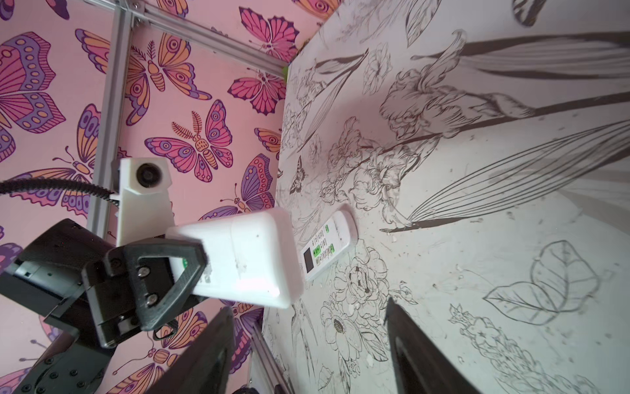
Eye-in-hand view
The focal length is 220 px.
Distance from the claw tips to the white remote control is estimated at 23.7 centimeters.
